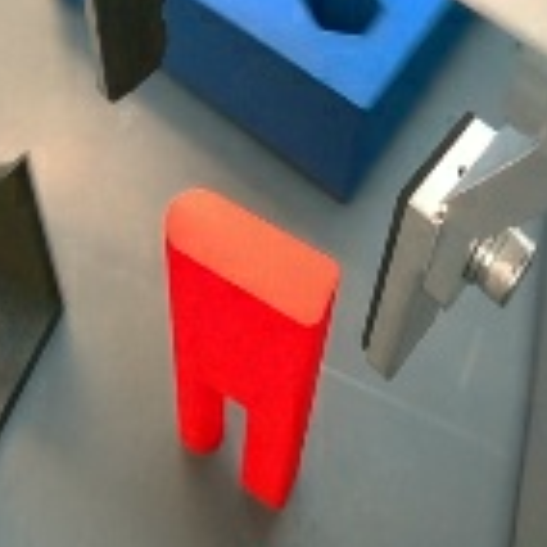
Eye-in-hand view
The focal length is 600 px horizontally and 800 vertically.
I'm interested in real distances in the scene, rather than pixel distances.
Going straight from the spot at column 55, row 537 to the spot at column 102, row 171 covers 0.15 metres.
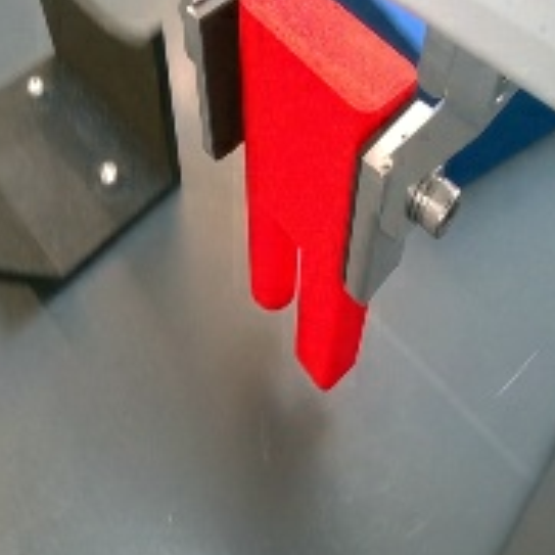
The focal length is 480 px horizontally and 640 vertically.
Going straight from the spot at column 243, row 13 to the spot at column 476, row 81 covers 0.06 metres.
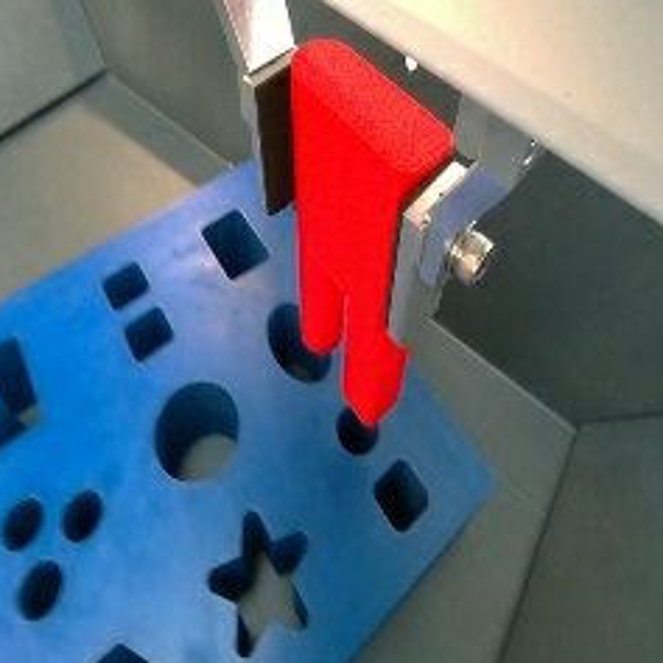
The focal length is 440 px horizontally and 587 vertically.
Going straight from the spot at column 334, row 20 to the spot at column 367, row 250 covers 0.19 metres.
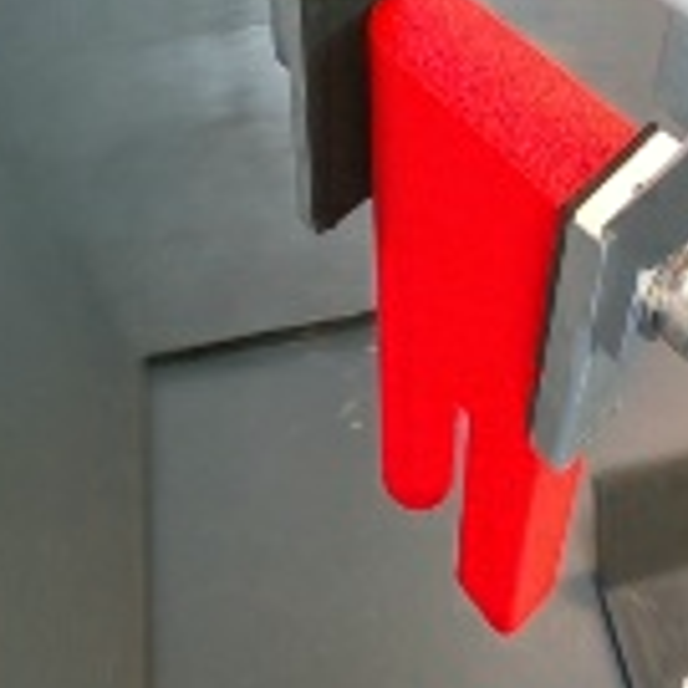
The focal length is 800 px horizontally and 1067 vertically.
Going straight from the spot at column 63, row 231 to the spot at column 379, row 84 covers 0.32 metres.
